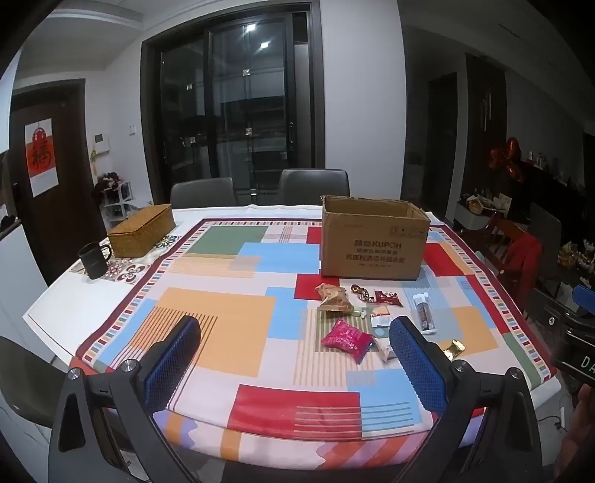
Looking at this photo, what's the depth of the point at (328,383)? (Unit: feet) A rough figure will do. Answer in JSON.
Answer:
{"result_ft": 1}
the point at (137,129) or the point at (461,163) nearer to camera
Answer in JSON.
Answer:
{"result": "point at (137,129)"}
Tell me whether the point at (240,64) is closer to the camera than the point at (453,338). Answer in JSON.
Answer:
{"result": false}
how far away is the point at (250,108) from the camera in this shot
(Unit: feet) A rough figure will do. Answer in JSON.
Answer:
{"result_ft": 5}
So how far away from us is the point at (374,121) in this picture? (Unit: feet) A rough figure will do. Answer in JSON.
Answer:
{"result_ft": 4}
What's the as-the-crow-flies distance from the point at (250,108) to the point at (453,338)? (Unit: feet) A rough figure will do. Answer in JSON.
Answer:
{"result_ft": 6}
